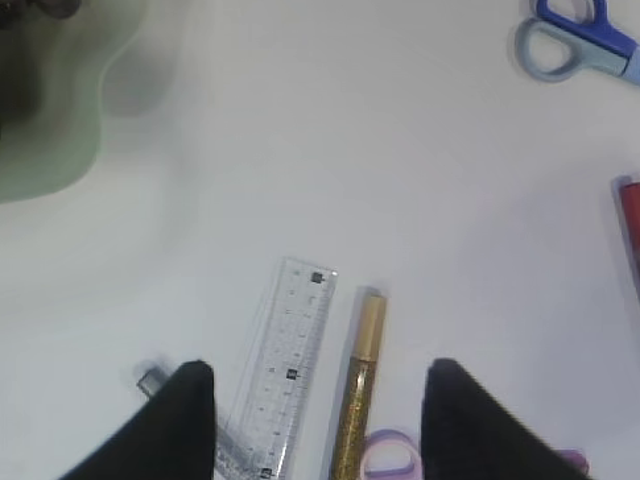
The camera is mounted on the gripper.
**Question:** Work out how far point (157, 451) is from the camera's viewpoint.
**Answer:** 8.6cm.

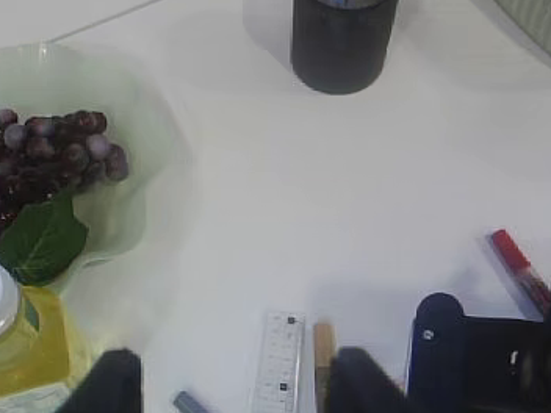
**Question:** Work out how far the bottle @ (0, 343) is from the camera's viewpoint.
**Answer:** 36.6cm.

